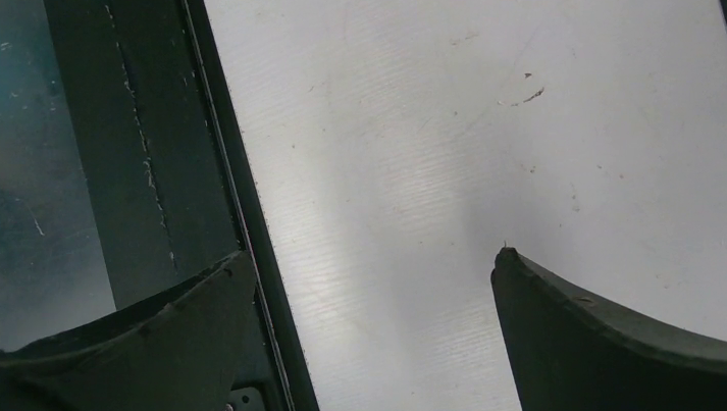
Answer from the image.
From this vantage point, how far off is the spot at pixel 102,230 (cm)? Round it. 40cm
Is the spot at pixel 675,5 further back in the scene than the spot at pixel 148,328? (yes/no) yes
So how far away from us is the spot at pixel 462,398 in this picture (cm)? Round it. 33cm
Can you estimate how far the spot at pixel 462,398 is from the spot at pixel 629,266 (cm)? Round it. 16cm
I'm wondering how far the spot at pixel 148,328 is from the spot at pixel 585,361. Answer in cm. Round it. 8cm
The spot at pixel 629,266 closer than 20cm to the lens? (yes/no) no
